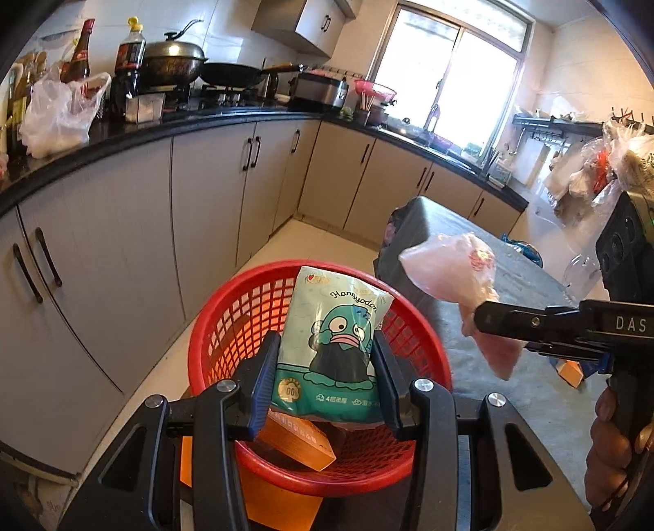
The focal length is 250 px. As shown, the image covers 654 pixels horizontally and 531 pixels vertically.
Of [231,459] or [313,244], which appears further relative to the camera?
[313,244]

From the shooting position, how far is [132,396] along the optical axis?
23.08 inches

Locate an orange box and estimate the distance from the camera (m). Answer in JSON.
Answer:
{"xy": [299, 443], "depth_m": 0.178}

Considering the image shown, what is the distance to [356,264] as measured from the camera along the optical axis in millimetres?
1568

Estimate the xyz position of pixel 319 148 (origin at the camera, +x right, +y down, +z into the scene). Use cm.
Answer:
(-3.9, -78.1, 144.8)

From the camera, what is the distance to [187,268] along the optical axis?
74.4 cm

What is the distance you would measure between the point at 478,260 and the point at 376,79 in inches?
84.16

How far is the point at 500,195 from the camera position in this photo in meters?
1.252

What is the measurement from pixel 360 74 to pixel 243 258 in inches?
65.37

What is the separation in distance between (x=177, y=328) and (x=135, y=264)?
0.393 meters

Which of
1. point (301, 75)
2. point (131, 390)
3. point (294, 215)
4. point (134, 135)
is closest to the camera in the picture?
point (134, 135)

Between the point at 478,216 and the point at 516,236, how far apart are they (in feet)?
0.971

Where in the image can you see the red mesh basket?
[229, 323]

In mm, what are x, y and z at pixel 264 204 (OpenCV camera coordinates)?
(-298, -333, 1174)

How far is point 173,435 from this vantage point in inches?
2.31

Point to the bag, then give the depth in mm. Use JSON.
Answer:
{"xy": [458, 274], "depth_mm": 132}

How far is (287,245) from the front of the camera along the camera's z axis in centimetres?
152.8

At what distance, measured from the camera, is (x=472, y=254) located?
0.438 feet

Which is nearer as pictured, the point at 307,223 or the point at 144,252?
the point at 144,252

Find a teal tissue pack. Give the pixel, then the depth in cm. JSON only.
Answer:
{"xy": [333, 347], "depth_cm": 10.0}

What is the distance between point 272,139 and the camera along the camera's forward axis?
3.044 ft
